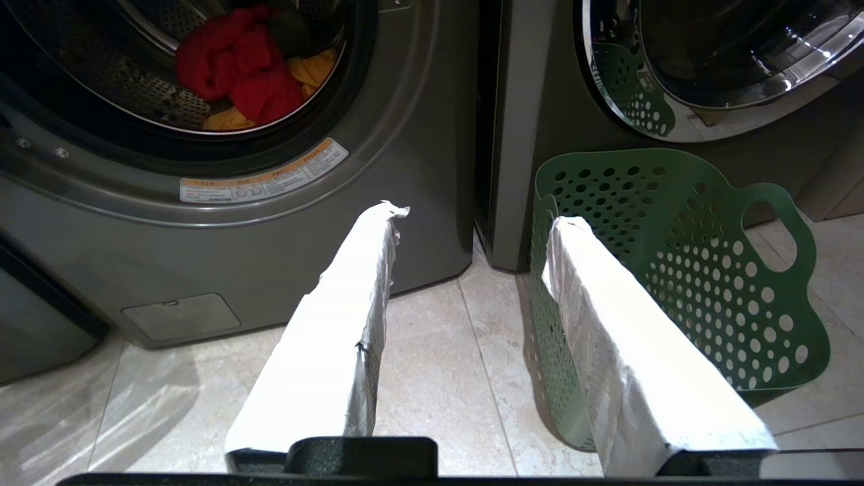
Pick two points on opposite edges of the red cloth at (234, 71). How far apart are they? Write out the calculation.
Actual span ≈ 15.1 cm
Endpoints: (187, 88), (281, 55)
Span in pixels = √((281 - 187)² + (88 - 55)²) = 100 px
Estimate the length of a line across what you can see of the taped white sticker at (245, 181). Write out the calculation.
Actual span ≈ 23.6 cm
Endpoints: (181, 200), (348, 153)
Span in pixels = √((348 - 181)² + (200 - 153)²) = 173 px
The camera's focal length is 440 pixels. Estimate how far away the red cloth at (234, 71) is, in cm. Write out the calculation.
Depth = focal length · actual span / span in pixels = 440 · 15.1 / 100 = 66.4 cm
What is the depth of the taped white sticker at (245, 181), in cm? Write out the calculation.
Depth = focal length · actual span / span in pixels = 440 · 23.6 / 173 = 60.0 cm
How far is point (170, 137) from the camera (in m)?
0.61
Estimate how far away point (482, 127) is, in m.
0.69
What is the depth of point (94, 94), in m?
0.57
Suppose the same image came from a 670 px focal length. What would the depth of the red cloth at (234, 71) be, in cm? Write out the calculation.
Depth = focal length · actual span / span in pixels = 670 · 15.1 / 100 = 101.2 cm
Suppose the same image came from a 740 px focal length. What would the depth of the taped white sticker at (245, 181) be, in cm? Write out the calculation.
Depth = focal length · actual span / span in pixels = 740 · 23.6 / 173 = 100.9 cm
